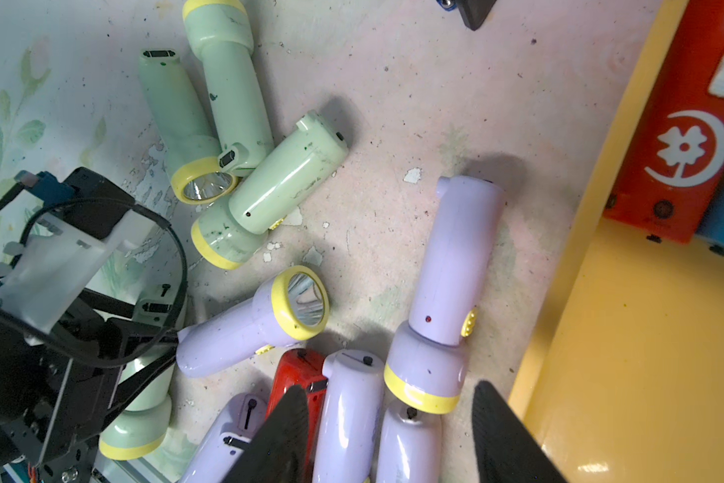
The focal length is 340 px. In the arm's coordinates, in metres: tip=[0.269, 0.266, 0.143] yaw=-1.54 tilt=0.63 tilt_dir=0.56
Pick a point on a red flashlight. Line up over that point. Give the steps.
Red flashlight: at (720, 103)
Spot straight below the gripper: (442, 317)
Error right in the image ≈ 0.122 m
Error up in the image ≈ 0.096 m
Image right, in the arm's axes = (cos(yaw), sin(yaw)) = (cos(-1.54), sin(-1.54)) = (0.031, -1.000)
Image up, in the arm's axes = (-sin(yaw), cos(yaw)) = (1.000, 0.031)
Move = error right × image right + error up × image up = 0.122 × (0.031, -1.000) + 0.096 × (1.000, 0.031) = (0.100, -0.119) m
New position = tip + move = (0.269, 0.266) + (0.100, -0.119) = (0.369, 0.147) m
Length of the move = √(0.100² + (-0.119)²) = 0.155 m
Lined up before moving (within 0.02 m)? 0.155 ≥ 0.02, so no
